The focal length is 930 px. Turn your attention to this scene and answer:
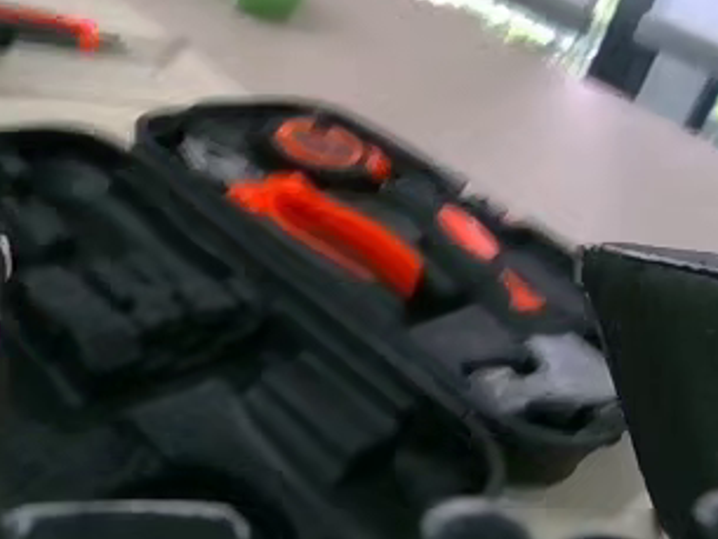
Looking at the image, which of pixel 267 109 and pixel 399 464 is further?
pixel 267 109

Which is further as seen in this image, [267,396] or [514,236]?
[514,236]

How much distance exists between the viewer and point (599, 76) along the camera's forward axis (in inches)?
36.48

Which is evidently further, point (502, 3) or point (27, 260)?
point (502, 3)

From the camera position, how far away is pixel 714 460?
8.3cm

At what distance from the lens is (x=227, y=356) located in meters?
0.315

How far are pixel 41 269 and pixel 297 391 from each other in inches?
4.04

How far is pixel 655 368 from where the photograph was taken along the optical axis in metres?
0.093

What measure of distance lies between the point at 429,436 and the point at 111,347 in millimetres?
105

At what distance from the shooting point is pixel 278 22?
0.776 m

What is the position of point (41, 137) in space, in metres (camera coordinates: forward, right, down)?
(0.382, -0.135, -0.056)

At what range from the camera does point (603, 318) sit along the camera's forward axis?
0.102 m

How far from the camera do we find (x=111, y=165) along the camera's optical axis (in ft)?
1.282

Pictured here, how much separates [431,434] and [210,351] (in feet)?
0.252

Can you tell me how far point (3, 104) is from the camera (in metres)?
0.466

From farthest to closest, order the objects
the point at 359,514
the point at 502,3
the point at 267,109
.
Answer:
the point at 502,3 > the point at 267,109 > the point at 359,514

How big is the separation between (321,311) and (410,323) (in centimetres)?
4.2

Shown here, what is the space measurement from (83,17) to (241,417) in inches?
17.71

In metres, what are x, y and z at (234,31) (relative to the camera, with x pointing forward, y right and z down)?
(0.712, -0.097, -0.186)

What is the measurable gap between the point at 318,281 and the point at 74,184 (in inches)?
4.40

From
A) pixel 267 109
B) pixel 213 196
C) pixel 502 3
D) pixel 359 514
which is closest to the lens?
pixel 359 514

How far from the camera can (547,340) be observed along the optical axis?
0.367 m

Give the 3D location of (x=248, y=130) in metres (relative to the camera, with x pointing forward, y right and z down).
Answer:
(0.459, -0.055, -0.070)
